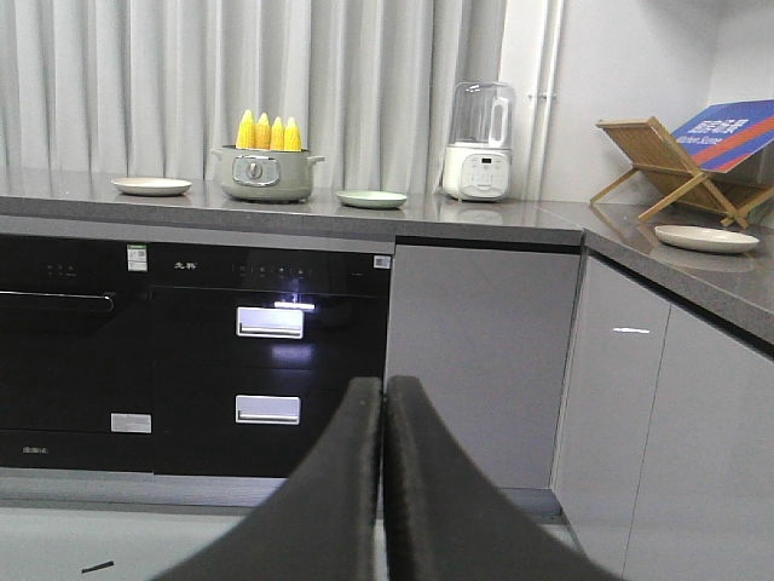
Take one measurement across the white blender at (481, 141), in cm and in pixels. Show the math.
Physical size ≈ 20.9 cm
Edge pixels: (448, 140), (510, 143)
Apparent size = sqrt((510 - 448)^2 + (143 - 140)^2) = 62 px
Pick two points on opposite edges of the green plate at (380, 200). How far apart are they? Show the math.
Physical size ≈ 17.9 cm
Edge pixels: (337, 197), (405, 202)
Apparent size = sqrt((405 - 337)^2 + (202 - 197)^2) = 68 px
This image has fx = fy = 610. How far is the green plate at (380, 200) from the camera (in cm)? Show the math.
Distance from the camera = focal length * physical size / apparent size = 610 * 17.9 / 68 = 160.6 cm
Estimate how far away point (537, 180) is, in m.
2.059
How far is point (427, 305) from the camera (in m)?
1.511
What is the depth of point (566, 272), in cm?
149.5
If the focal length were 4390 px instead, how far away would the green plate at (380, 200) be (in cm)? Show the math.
Distance from the camera = focal length * physical size / apparent size = 4390 * 17.9 / 68 = 1155.6 cm
